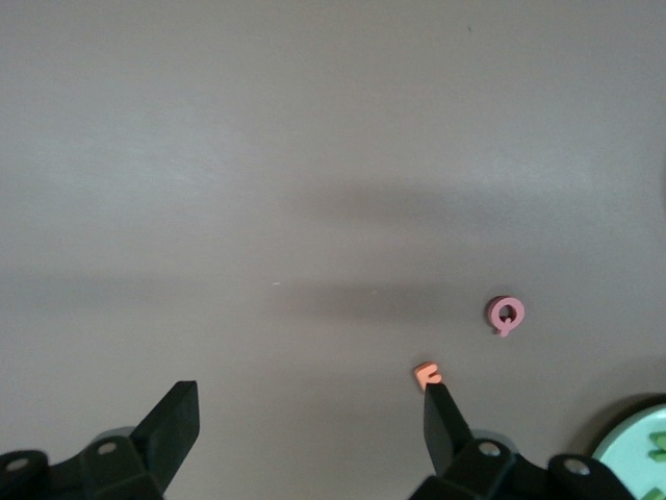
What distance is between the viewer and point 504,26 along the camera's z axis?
34.4 centimetres

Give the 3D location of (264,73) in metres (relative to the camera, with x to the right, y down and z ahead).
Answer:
(-0.059, -0.150, 0.332)

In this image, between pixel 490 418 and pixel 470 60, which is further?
pixel 490 418

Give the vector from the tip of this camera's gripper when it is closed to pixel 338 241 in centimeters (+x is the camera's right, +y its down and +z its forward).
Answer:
(1.2, -7.4, 20.0)

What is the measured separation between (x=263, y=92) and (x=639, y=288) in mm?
407

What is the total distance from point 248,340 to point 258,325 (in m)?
0.02

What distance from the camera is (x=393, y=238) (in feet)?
1.21

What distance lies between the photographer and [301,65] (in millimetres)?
334

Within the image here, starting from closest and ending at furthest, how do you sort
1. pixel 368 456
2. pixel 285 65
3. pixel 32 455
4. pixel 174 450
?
pixel 32 455, pixel 174 450, pixel 285 65, pixel 368 456

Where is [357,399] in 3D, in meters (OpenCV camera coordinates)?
(0.021, 0.141, 0.393)

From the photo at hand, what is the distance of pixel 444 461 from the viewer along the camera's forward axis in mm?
121

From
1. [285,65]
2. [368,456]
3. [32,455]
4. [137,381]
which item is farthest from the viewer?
[368,456]

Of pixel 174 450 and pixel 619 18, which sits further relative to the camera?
pixel 619 18

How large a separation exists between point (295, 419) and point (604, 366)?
0.32 metres

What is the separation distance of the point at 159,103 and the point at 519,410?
1.464 feet

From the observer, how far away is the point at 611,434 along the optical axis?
40.5cm

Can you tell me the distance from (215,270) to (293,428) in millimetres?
172

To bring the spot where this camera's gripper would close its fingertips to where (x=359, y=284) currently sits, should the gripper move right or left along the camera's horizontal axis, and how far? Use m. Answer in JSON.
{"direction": "right", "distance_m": 0.032}

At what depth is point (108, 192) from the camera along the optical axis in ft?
1.10

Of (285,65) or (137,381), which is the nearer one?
(285,65)

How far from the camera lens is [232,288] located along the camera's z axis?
1.186 feet

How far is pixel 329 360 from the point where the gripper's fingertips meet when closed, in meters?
0.22

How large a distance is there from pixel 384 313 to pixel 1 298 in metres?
0.34

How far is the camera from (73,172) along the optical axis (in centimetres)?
33.1

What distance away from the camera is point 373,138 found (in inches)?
13.81

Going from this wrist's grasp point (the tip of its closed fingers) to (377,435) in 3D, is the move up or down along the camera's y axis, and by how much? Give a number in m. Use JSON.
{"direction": "down", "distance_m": 0.119}

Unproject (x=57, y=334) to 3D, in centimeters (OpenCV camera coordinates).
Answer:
(-24.6, 7.1, 35.3)
